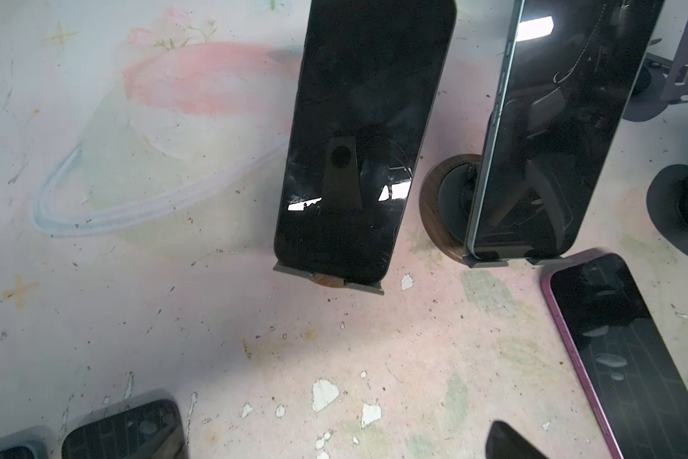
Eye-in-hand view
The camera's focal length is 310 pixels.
<question>Which sits closer to the frame's left border: the flat phone at (621,363) or the propped phone at (362,121)?</question>
<answer>the propped phone</answer>
<question>If this camera image were flipped horizontally once, which side of the propped phone at (362,121) would the flat phone at (621,363) be on: left or right?</question>
<answer>left</answer>
